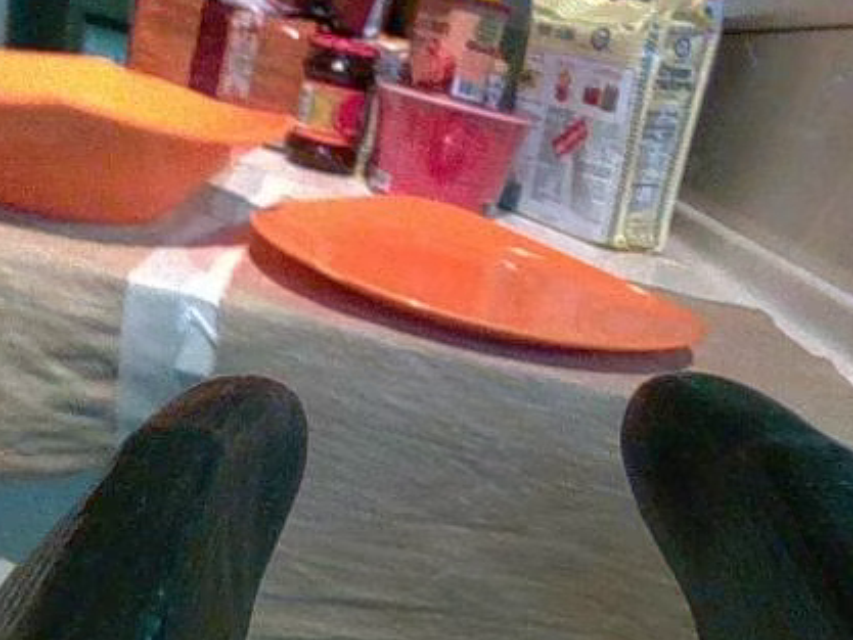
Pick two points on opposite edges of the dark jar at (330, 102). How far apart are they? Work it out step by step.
Actual size ≈ 5.2 cm
Opposite edges: (301, 96), (365, 111)
Size in the image = √((365 − 301)² + (111 − 96)²) = 66 px
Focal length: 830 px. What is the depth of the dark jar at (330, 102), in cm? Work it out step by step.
Distance = focal length × actual size / size in the image = 830 × 5.2 / 66 = 65.4 cm
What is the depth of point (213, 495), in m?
0.071
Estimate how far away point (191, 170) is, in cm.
36.9
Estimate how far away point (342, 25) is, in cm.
68.4
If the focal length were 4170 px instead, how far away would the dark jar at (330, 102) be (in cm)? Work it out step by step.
Distance = focal length × actual size / size in the image = 4170 × 5.2 / 66 = 328.5 cm
